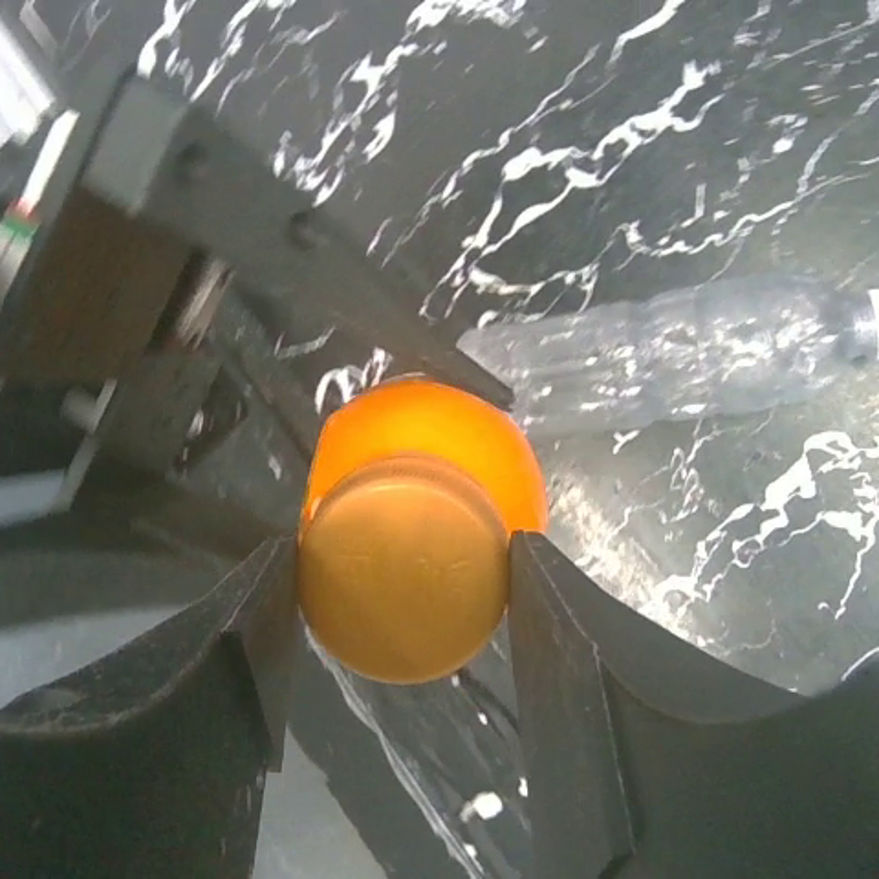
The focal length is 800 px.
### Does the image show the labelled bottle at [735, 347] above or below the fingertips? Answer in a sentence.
In the image, the labelled bottle at [735, 347] is above the fingertips.

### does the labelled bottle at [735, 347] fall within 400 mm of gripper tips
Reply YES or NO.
YES.

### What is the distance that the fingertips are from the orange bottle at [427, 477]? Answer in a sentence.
The orange bottle at [427, 477] sits 1.6 cm from the gripper's fingertips.

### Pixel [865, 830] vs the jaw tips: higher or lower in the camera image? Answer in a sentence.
Pixel [865, 830] is lower in the camera image.

